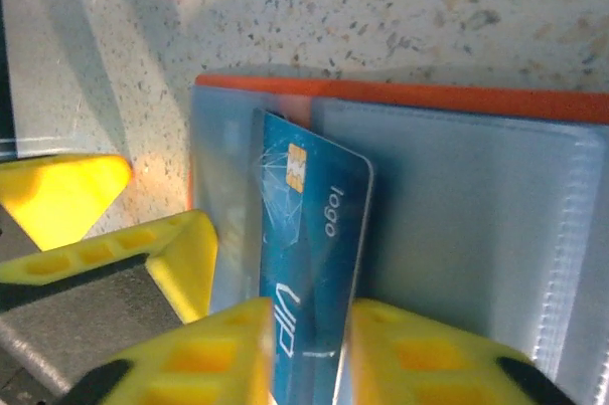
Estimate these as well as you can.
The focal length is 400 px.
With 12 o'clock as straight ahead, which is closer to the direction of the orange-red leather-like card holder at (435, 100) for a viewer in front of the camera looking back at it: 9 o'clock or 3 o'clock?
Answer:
9 o'clock
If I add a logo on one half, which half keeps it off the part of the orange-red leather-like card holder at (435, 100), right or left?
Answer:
left
